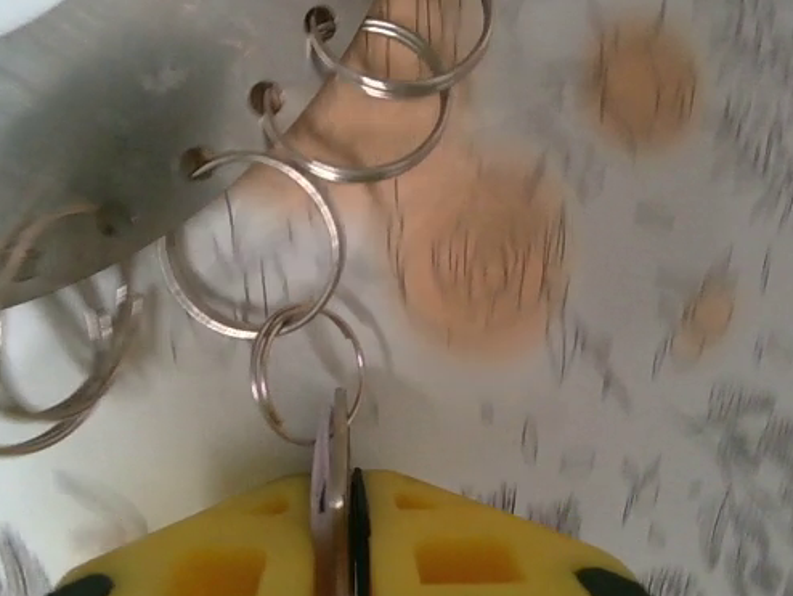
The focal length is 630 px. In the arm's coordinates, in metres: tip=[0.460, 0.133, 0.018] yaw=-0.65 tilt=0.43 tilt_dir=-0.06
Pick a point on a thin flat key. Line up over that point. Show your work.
Thin flat key: pixel (334, 497)
Going straight down, the gripper lands at: (333, 492)
Error right in the picture ≈ -0.004 m
Error up in the picture ≈ 0.009 m
Picture right, in the arm's axes = (cos(yaw), sin(yaw)) = (cos(-0.65), sin(-0.65)) = (0.796, -0.605)
Picture up, in the arm's axes = (-sin(yaw), cos(yaw)) = (0.605, 0.796)
Move = error right * picture right + error up * picture up = -0.004 * (0.796, -0.605) + 0.009 * (0.605, 0.796) = (0.002, 0.010) m
Goal = tip + move = (0.460, 0.133) + (0.002, 0.010) = (0.462, 0.143) m
Distance to move = sqrt(0.002^2 + 0.010^2) = 0.010 m
Already lined up (within 0.02 m)? 0.010 < 0.02, so yes
